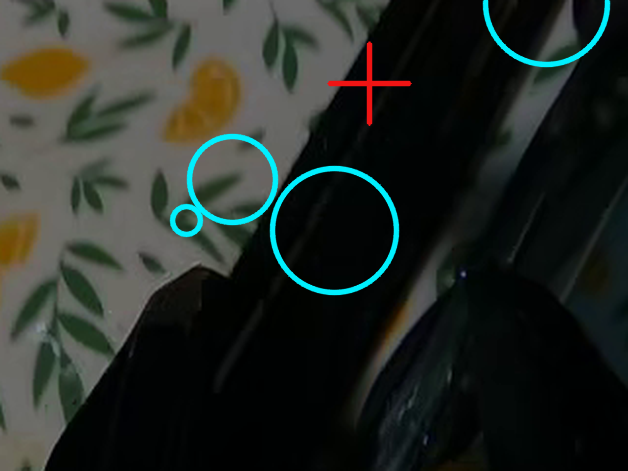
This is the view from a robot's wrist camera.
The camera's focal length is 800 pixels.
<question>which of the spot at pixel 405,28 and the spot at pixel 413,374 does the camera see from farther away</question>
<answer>The spot at pixel 405,28</answer>
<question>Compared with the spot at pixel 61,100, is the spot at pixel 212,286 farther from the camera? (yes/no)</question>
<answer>No</answer>
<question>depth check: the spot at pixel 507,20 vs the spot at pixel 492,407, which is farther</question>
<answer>The spot at pixel 507,20</answer>
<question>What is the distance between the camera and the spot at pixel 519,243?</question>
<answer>0.122 m</answer>
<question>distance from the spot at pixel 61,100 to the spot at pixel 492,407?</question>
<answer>0.114 m</answer>
